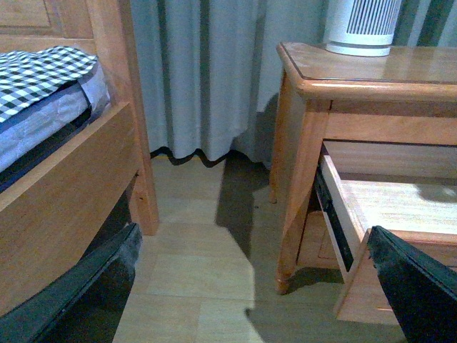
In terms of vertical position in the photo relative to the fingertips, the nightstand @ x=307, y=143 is further up.
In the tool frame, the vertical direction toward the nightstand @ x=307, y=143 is down.
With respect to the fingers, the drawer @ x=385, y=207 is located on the right.
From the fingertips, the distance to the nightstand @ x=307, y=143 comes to 36.8 cm.
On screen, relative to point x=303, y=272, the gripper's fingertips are higher.
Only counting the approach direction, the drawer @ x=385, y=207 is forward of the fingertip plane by 24.5 cm.
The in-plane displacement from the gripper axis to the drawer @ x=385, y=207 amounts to 21.3 cm to the right and 16.9 cm down.
